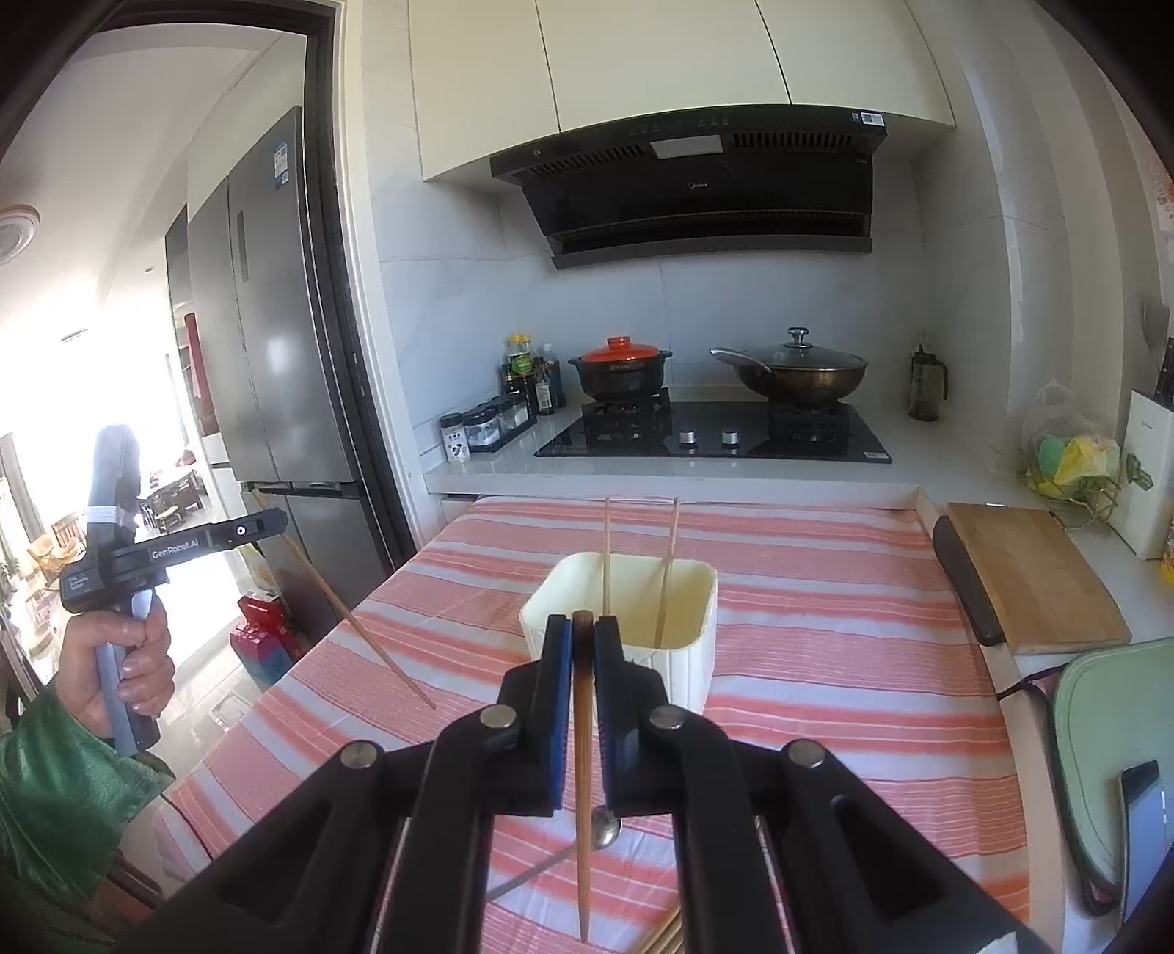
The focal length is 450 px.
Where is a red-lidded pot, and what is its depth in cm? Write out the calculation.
Location: (617, 372)
Edge pixels: (576, 368), (663, 368)
Apparent size = 663 - 576 = 87 px
Physical size ~ 20.5 cm
Distance = focal length * physical size / apparent size = 450 * 20.5 / 87 = 106.0 cm
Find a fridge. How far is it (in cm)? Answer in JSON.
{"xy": [283, 389], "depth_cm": 100.6}
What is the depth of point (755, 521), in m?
0.707
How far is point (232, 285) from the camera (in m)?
0.933
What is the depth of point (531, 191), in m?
0.951
